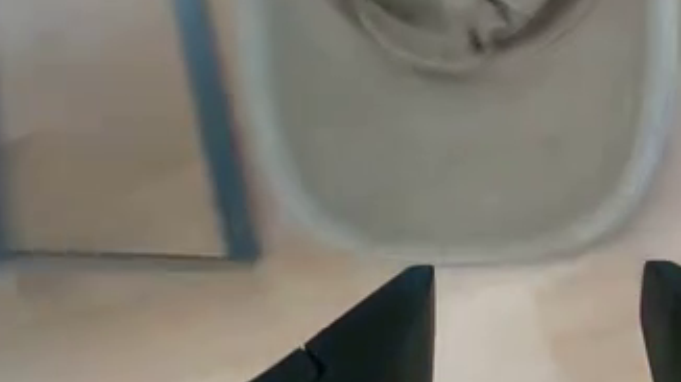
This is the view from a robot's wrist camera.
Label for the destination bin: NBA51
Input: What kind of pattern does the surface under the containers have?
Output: Pale, wood-like patches
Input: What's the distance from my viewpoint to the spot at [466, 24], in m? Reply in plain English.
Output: Roughly 0.277m.
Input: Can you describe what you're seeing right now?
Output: I see a blurry view of a greyish container with rounded corners holding a beige item, next to a blue-edged rectangular object on a pale surface, with my gripper's fingers at the bottom.
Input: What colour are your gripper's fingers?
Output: My gripper's fingers are black.
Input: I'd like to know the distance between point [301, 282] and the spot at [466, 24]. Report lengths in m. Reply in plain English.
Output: 0.132m or so.
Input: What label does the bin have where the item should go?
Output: The destination bin's label is NBA51.
